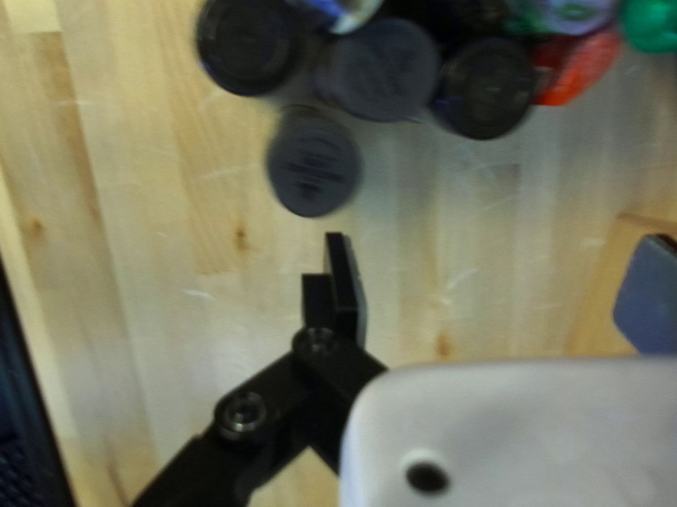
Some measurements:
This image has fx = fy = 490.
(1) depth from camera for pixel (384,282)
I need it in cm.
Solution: 36.2 cm
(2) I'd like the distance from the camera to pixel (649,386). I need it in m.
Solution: 0.091 m
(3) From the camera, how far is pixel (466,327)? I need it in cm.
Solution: 38.5 cm
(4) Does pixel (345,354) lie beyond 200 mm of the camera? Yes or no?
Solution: no
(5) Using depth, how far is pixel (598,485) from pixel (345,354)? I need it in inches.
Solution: 2.1 in
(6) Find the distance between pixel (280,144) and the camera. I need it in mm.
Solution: 208 mm
